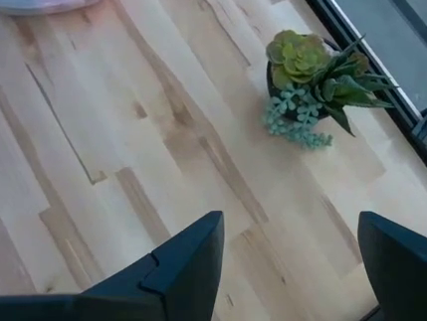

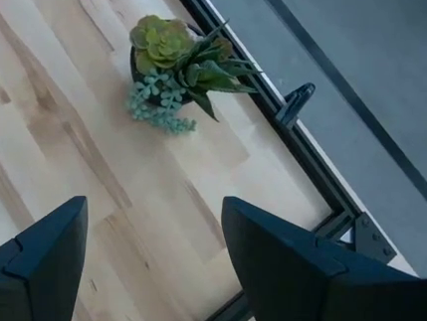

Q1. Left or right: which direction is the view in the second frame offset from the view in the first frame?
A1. Right.

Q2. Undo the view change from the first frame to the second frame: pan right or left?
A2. Left.

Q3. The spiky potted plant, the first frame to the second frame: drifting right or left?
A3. Left.

